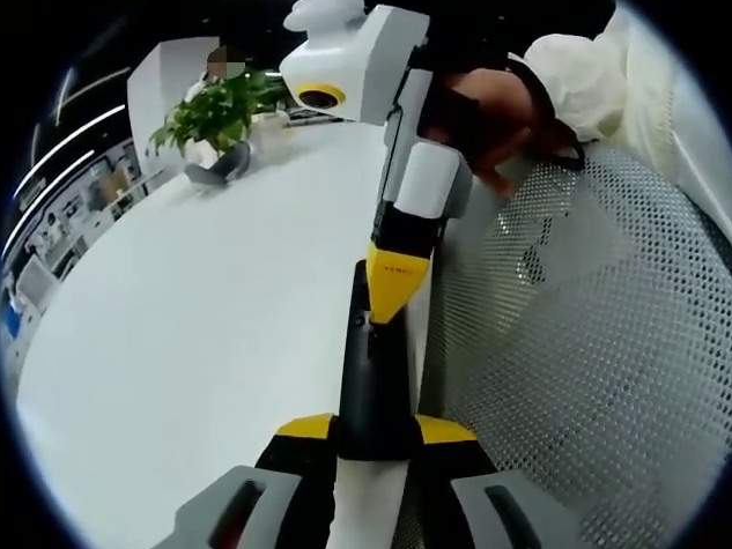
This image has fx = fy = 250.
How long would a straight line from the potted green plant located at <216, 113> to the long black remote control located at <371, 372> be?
About 0.658m
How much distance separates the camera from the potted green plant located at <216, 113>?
About 0.419m
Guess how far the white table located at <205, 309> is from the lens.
About 0.191m
